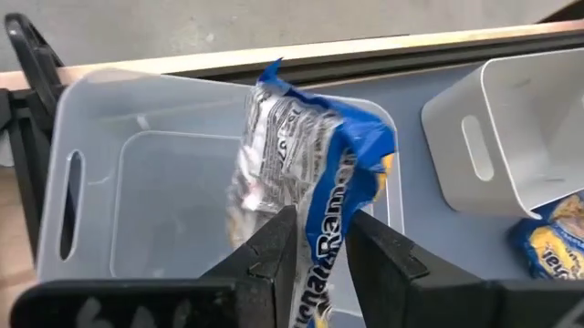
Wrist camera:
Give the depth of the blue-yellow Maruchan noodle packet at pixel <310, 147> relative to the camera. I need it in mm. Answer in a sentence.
The blue-yellow Maruchan noodle packet at pixel <310, 147> sits 102 millimetres from the camera.
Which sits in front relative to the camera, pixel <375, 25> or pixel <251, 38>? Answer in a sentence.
Of pixel <375, 25> and pixel <251, 38>, the shallower in depth is pixel <251, 38>.
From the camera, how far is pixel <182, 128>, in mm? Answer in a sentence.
Pixel <182, 128> appears at a camera distance of 242 millimetres.
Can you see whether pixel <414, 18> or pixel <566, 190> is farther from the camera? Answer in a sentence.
Between pixel <566, 190> and pixel <414, 18>, the one that lies farther from the camera is pixel <414, 18>.
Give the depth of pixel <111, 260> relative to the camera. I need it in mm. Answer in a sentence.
From where the picture was taken, pixel <111, 260> is about 216 millimetres away.
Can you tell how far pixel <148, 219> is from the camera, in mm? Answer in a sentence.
The z-distance from the camera to pixel <148, 219> is 227 millimetres.
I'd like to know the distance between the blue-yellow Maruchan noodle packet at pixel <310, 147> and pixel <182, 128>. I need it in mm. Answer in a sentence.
Pixel <182, 128> lies at a distance from the blue-yellow Maruchan noodle packet at pixel <310, 147> of about 173 millimetres.
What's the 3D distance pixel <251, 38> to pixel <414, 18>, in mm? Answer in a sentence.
From pixel <251, 38> to pixel <414, 18> it is 833 millimetres.
